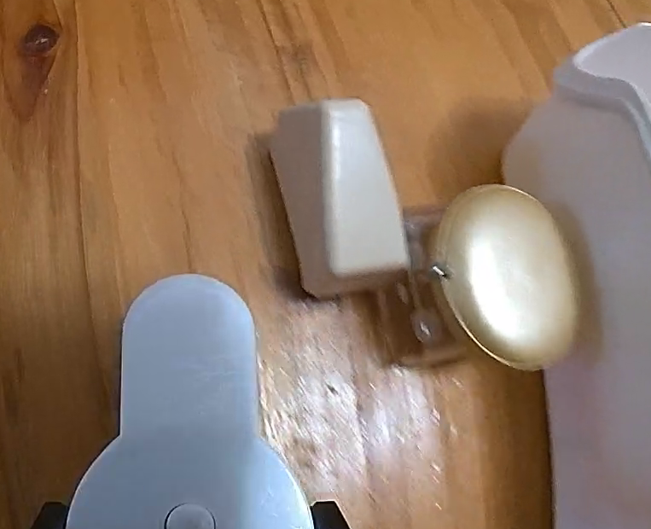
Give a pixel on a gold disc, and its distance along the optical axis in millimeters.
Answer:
(509,277), 143 millimeters

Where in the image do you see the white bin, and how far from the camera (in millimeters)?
(637, 340), 135 millimeters

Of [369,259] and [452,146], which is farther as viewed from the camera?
[452,146]

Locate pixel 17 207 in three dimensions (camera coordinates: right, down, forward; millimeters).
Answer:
(-102, -24, 157)

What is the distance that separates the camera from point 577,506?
0.16 meters

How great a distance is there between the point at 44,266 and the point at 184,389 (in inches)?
3.38

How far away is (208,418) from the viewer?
0.327ft

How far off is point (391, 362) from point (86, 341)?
10.0 centimetres

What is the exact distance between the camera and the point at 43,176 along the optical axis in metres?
0.16

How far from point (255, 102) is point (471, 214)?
0.09 m

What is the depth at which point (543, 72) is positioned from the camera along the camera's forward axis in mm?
237

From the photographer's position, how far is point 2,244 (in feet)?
0.50

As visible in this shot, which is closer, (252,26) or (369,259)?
(369,259)

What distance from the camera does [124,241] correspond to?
163 millimetres

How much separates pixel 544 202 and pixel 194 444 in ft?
0.47

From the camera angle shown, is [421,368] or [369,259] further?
[421,368]

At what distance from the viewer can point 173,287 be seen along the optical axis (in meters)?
0.11

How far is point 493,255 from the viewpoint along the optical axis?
14.3 centimetres

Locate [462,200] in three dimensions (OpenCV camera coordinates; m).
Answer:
(0.041, -0.020, 0.152)
